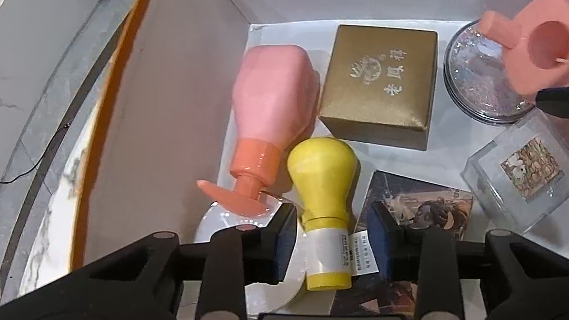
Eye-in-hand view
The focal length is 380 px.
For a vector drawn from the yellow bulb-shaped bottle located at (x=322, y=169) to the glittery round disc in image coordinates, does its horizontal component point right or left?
right
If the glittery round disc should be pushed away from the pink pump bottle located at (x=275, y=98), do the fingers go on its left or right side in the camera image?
left
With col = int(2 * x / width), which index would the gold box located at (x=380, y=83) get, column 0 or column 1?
column 1
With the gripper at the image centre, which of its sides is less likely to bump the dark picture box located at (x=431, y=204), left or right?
left
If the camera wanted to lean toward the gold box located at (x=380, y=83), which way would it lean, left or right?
right
